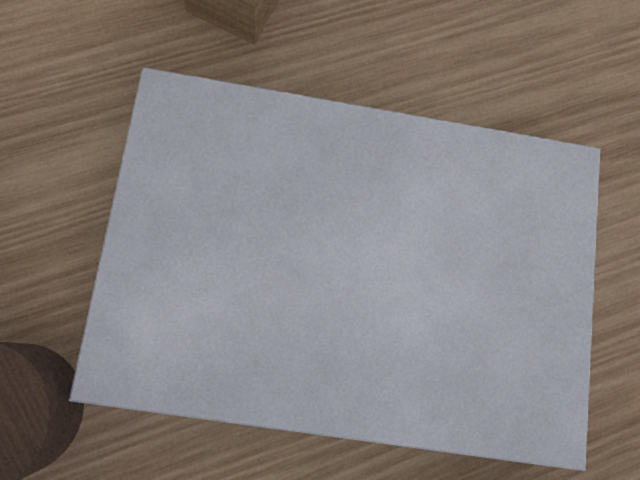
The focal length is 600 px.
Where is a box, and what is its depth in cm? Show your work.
Position in the image: (346, 274)
Opposite edges: (105, 234), (592, 300)
Size in pixels = √((592 - 105)² + (300 - 234)²) = 491 px
Real size ≈ 20.9 cm
Distance = focal length × real size / size in pixels = 600 × 20.9 / 491 = 25.5 cm
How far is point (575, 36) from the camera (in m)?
0.32
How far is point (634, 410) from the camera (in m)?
0.29
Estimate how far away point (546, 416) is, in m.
0.25
